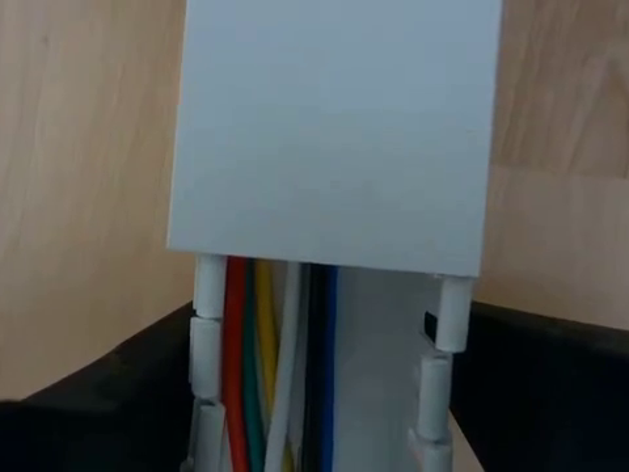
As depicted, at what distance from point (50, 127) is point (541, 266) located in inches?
5.61

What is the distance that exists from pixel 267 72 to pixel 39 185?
9.1cm

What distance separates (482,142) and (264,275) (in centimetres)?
5.2

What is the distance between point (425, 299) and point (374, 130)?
2.12 inches

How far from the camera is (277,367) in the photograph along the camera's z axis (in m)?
0.10

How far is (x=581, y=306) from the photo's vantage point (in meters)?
0.11

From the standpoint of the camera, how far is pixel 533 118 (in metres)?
0.11

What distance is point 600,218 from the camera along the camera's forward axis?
0.363 feet

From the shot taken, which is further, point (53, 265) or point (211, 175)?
point (53, 265)

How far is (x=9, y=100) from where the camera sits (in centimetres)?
12.2

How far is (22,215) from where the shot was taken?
0.12m

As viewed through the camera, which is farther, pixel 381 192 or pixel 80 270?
pixel 80 270

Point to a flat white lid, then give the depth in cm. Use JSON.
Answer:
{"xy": [337, 125], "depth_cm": 7.1}

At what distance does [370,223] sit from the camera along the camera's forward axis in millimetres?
71

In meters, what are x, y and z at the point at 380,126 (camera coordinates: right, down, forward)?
(0.011, -0.018, 0.071)

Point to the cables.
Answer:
(266, 380)

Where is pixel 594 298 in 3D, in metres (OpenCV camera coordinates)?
(0.070, 0.016, 0.111)

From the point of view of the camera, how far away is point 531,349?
0.07 metres

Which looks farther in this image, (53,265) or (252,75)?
(53,265)
